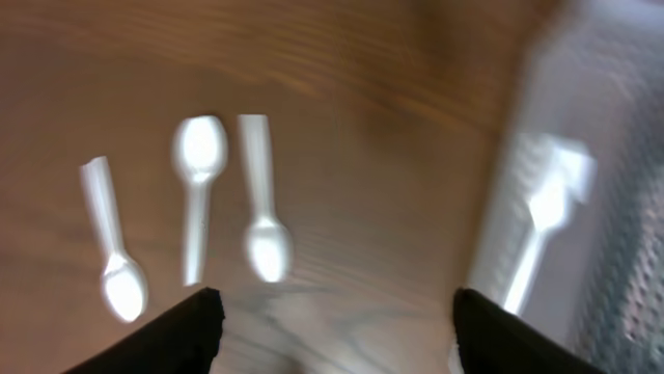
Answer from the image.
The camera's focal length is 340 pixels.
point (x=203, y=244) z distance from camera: 34cm.
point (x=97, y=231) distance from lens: 35cm.
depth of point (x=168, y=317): 7cm.
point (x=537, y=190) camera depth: 32cm.
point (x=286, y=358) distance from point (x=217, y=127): 24cm.
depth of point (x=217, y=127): 34cm.
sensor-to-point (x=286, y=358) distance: 33cm.
